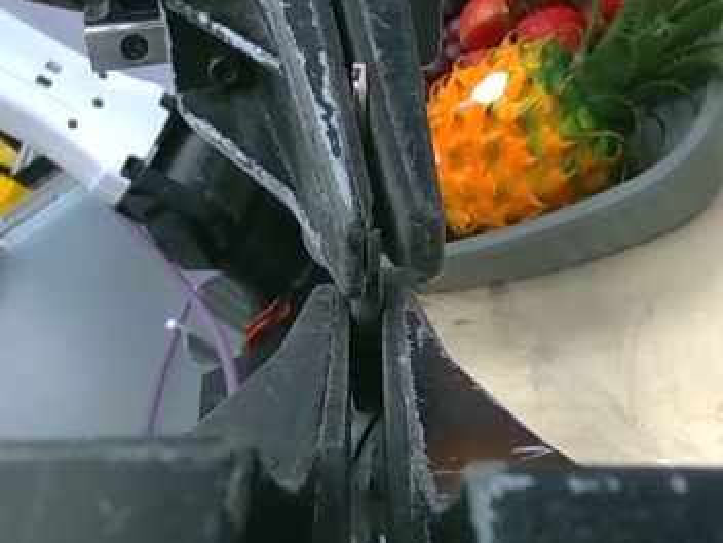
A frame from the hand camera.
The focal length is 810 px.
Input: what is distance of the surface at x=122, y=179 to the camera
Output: That's 44.8 centimeters.
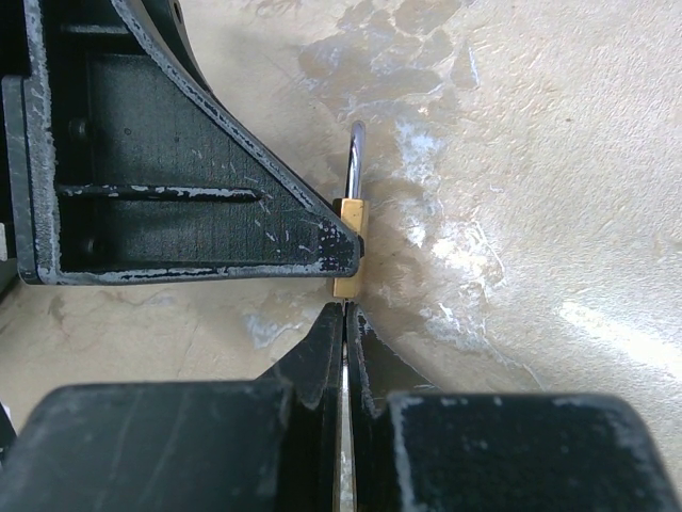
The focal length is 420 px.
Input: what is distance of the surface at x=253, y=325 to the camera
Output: That's 18.3 centimeters.
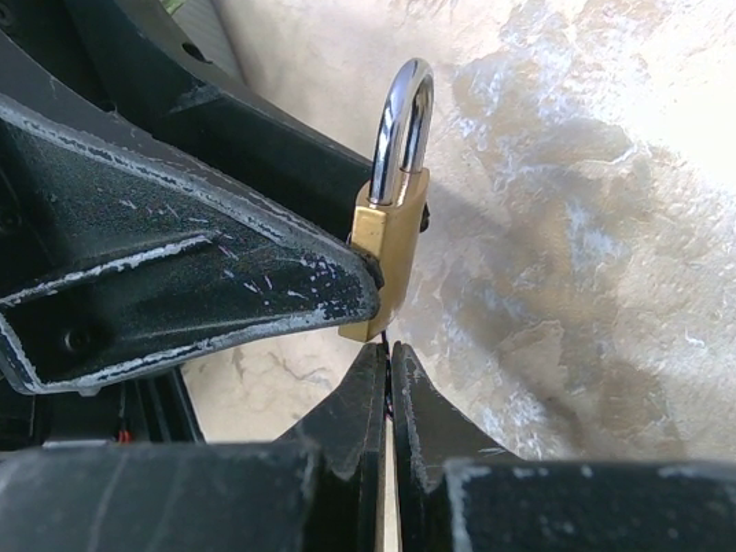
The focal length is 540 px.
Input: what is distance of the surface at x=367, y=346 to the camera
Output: That's 13.8 centimeters.
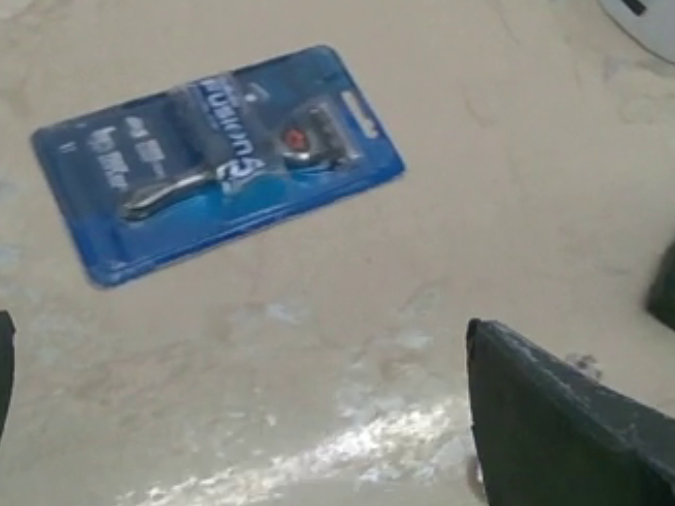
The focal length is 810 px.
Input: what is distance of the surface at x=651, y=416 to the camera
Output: That's 10.0 centimeters.
